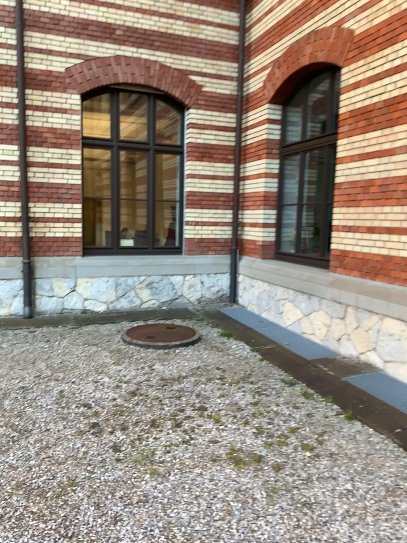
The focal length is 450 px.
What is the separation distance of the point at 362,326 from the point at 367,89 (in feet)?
8.20

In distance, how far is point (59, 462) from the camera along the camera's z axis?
9.03ft

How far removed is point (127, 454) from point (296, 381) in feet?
6.26

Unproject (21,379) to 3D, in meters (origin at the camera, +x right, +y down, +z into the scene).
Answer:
(-1.65, 1.04, 4.07)

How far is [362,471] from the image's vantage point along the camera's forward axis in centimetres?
277

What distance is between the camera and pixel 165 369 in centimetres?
441

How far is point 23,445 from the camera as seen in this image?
2.94m

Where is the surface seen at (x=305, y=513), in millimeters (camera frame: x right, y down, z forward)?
(544, 1313, 2363)

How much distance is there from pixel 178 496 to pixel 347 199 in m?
3.65

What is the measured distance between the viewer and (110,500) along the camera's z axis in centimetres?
241

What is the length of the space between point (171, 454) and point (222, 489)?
1.56 feet

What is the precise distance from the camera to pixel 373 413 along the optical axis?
3514 millimetres

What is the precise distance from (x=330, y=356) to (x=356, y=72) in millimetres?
3035

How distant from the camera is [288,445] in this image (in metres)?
3.04

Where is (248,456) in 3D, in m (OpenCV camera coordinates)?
(0.29, 1.23, 2.89)

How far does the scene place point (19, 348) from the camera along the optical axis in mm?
4961

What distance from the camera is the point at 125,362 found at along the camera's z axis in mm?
4555

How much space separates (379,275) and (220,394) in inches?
82.1
